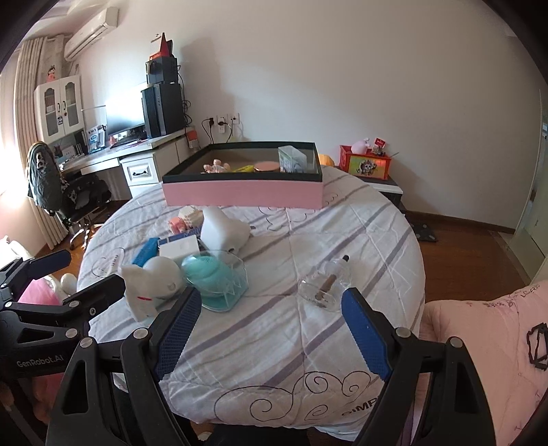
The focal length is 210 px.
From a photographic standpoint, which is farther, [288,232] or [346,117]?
[346,117]

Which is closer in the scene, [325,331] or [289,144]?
[325,331]

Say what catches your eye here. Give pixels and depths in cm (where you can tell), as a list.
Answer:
- red toy box [364, 164]: 122.5 cm
- small glass bottle [325, 286]
- white pig-shaped toy [150, 284]: 16.6 cm
- striped white cloth [308, 240]: 26.5 cm
- clear case [215, 278]
- pink bed [487, 343]

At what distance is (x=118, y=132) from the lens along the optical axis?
1312 millimetres

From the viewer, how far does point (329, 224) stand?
29.2 cm

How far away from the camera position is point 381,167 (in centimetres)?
120.8

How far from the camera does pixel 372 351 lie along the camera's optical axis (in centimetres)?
7.2

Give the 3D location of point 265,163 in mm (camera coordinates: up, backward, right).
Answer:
(123, -350, -7)

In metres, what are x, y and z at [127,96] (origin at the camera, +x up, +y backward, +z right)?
(1.114, -1.127, -1.141)

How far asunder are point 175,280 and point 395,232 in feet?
0.949

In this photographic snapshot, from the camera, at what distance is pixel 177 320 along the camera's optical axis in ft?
0.273

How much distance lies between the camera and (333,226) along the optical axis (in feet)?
0.945

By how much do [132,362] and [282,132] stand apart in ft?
5.076

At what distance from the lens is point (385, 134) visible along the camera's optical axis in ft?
4.125

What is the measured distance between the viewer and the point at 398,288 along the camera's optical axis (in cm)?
19.2

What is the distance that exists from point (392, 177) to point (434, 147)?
1.573ft

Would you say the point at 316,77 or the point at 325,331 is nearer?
the point at 325,331

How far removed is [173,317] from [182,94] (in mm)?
1728
